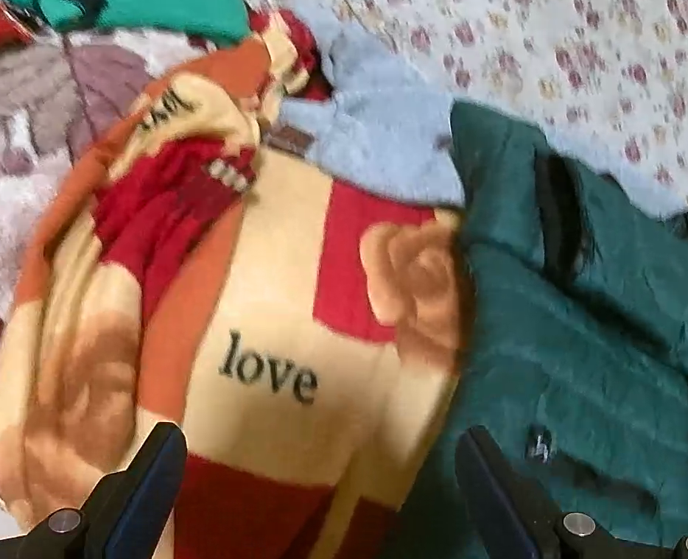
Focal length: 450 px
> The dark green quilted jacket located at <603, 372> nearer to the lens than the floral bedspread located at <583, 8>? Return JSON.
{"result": true}
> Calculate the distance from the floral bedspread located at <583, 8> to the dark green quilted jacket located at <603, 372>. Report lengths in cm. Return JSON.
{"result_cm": 48.6}
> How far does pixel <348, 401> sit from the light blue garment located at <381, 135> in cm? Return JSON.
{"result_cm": 27.9}
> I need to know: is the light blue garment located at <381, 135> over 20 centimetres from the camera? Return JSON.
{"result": true}
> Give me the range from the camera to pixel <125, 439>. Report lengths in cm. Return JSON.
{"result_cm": 17.9}
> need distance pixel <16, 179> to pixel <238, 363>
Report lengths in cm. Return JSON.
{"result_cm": 17.3}
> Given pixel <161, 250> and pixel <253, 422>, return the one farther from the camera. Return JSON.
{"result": "pixel <161, 250>"}
